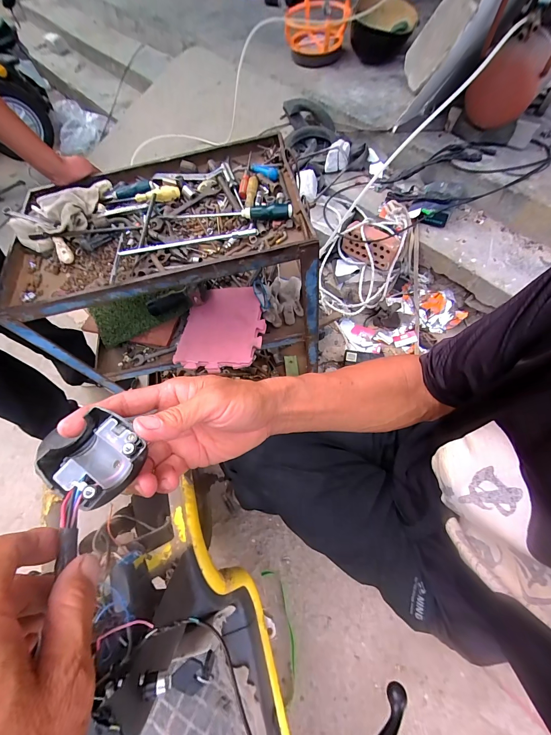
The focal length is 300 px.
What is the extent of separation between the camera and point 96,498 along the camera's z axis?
197 mm

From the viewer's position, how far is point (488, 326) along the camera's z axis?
0.289 meters

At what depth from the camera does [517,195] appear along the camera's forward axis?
1.070m

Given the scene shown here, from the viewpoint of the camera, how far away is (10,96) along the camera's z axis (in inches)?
54.73

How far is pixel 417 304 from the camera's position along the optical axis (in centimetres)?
125.4

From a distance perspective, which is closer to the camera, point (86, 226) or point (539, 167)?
point (86, 226)

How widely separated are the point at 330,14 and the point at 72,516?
219.2 cm

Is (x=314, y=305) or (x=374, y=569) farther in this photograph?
(x=314, y=305)

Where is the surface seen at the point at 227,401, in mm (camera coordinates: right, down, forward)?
(-40, 28, 246)

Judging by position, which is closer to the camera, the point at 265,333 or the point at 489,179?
the point at 265,333

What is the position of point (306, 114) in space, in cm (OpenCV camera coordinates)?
(14.2, -115.7, 135.1)

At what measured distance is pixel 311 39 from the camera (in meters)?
1.452

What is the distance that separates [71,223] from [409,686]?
54.89 inches

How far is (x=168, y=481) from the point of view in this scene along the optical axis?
0.233m

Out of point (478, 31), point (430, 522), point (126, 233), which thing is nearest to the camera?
point (430, 522)

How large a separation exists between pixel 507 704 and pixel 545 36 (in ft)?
6.494

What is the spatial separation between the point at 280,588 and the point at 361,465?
2.228 ft

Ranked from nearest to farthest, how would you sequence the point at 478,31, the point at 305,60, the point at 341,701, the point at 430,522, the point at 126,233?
the point at 430,522 → the point at 126,233 → the point at 341,701 → the point at 478,31 → the point at 305,60

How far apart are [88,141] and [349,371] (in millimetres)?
2181

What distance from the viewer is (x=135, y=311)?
0.870 meters

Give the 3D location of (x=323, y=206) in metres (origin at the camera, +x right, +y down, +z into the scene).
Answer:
(0.208, -0.698, 1.283)

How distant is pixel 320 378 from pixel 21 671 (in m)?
0.284

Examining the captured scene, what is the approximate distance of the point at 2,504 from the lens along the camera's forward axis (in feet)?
3.409
